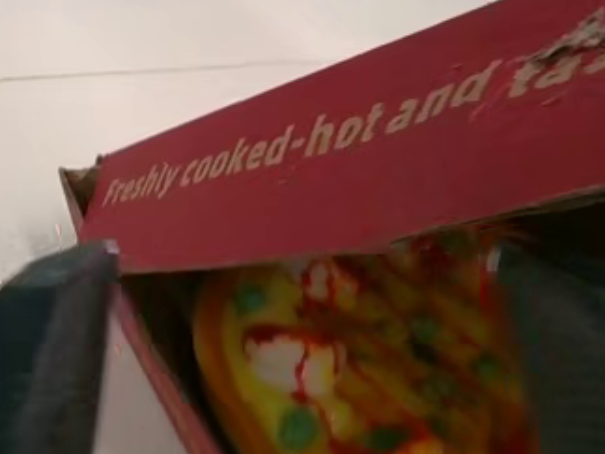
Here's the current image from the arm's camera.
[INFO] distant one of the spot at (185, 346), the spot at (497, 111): The spot at (185, 346)
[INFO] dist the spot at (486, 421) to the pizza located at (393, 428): 1.3 inches
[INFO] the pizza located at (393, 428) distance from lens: 8.6 inches
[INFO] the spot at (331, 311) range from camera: 9.7 inches
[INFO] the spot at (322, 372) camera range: 8.9 inches
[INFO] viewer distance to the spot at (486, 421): 9.1 inches
